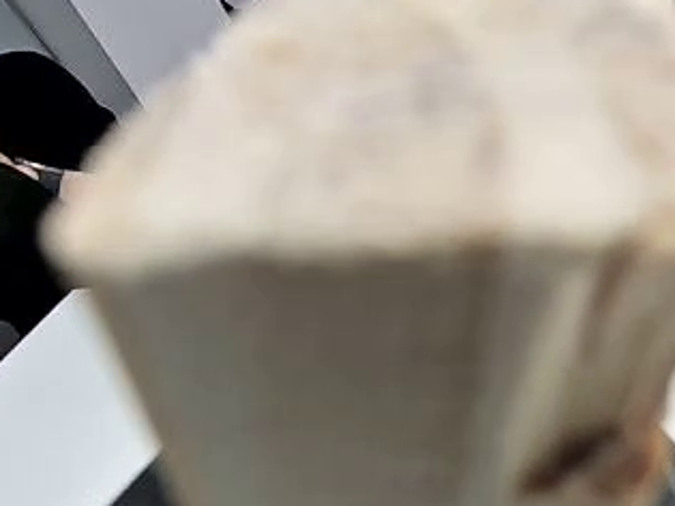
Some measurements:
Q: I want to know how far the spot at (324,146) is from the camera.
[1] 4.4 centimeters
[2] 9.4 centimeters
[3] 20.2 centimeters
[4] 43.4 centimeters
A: 1
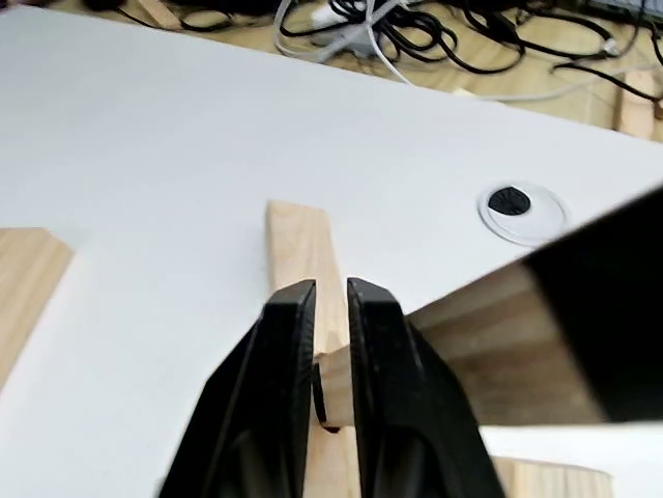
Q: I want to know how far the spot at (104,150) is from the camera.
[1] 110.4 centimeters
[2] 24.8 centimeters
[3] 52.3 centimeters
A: 2
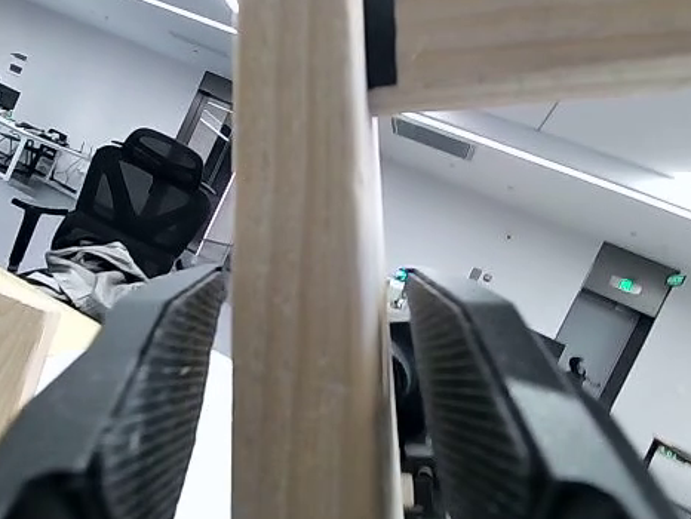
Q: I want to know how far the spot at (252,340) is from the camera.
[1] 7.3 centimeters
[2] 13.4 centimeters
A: 1
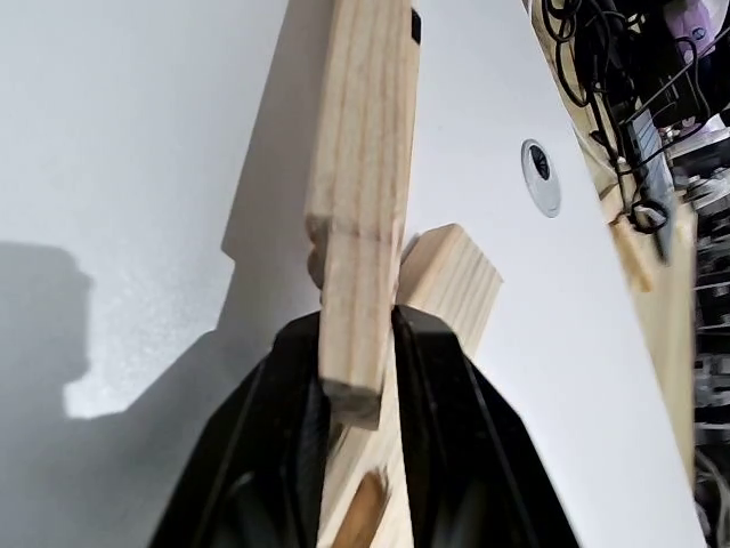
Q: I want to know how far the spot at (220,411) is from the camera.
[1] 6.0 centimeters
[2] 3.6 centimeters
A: 1
